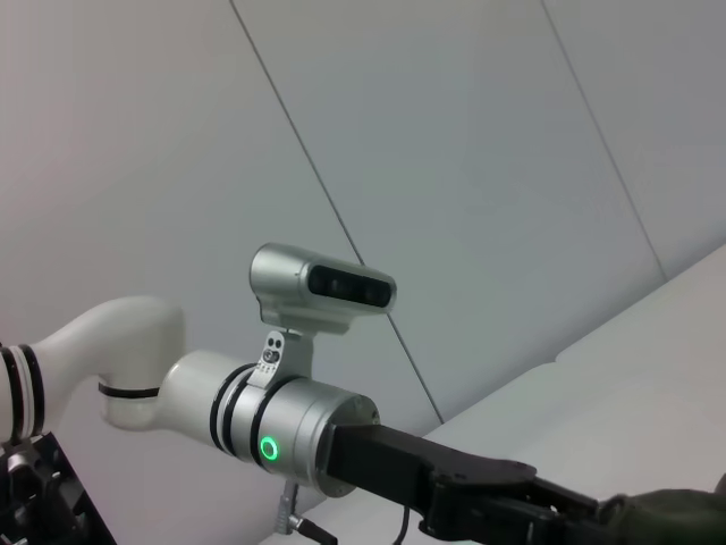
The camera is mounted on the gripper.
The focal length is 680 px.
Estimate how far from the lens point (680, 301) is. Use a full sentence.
The picture puts point (680, 301) at a depth of 85.4 cm.
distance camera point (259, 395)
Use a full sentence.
From the lens, point (259, 395) is about 41.5 cm away.
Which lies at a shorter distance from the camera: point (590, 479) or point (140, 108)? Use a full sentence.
Of point (590, 479) and point (140, 108), the shallower in depth is point (590, 479).
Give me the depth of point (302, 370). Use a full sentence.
By my estimate, point (302, 370) is 43.6 cm from the camera.
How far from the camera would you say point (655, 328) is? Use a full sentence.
From the viewpoint of this photo, point (655, 328) is 81.3 cm away.
